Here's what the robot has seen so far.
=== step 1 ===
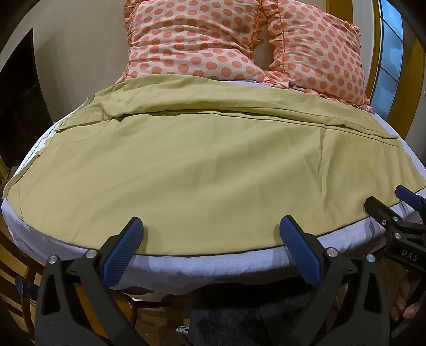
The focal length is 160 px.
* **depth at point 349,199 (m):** 0.12
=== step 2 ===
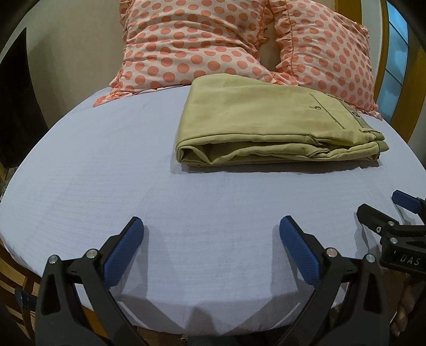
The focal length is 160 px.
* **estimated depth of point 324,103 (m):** 0.24
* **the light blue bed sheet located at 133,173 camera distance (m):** 0.15
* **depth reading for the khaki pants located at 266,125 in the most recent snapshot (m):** 0.15
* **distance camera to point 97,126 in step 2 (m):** 0.23
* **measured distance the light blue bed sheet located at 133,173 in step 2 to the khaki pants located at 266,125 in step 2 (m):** 0.14
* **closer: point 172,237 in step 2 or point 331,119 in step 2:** point 172,237 in step 2
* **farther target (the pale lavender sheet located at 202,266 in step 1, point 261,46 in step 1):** point 261,46 in step 1
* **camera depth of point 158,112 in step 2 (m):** 0.25
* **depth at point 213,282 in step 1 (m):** 0.10
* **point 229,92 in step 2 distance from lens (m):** 0.21
